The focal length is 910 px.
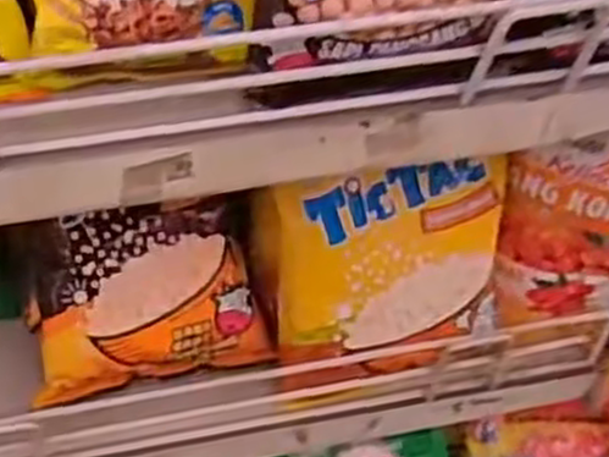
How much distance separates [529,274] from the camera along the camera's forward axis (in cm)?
50.2

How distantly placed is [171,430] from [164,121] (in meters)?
0.207

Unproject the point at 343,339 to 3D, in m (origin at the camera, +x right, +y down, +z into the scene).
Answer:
(0.016, 0.053, 0.464)

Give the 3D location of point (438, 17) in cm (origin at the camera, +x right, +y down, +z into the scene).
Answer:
(4.3, -7.1, 31.6)

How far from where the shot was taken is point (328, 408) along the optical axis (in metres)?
0.491

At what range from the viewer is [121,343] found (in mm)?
456

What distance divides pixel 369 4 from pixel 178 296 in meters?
0.206

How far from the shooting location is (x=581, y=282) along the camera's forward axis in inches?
19.93

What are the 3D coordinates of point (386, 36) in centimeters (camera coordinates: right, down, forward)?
(2.6, -6.5, 31.5)

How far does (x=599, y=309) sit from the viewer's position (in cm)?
51.1

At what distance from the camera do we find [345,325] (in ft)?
1.509

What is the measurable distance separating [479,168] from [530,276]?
0.072 metres

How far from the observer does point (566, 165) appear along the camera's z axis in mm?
465

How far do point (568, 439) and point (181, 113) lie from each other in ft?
1.465

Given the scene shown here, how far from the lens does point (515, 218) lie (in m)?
0.486

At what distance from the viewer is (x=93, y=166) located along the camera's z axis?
0.318 m

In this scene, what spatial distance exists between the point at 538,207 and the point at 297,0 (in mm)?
225
